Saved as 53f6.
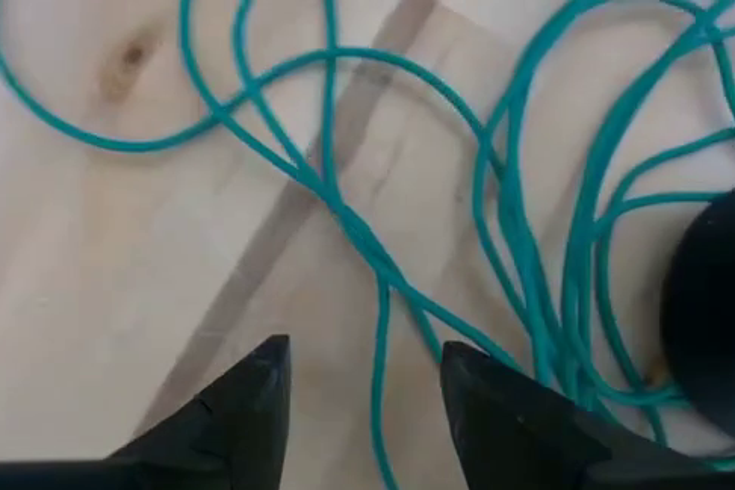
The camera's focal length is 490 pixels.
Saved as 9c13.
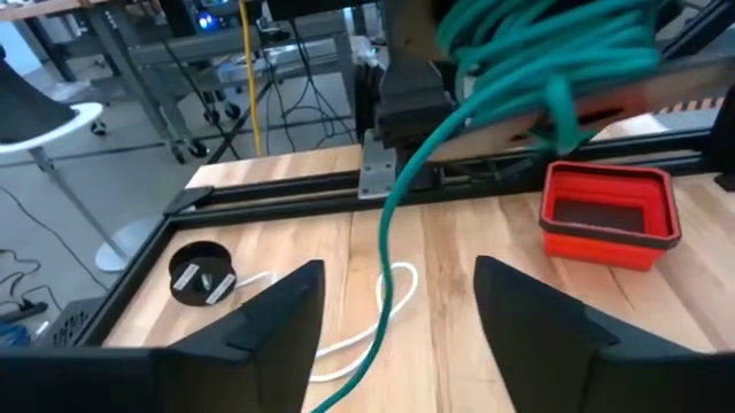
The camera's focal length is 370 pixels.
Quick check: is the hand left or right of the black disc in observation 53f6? left
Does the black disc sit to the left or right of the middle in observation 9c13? left
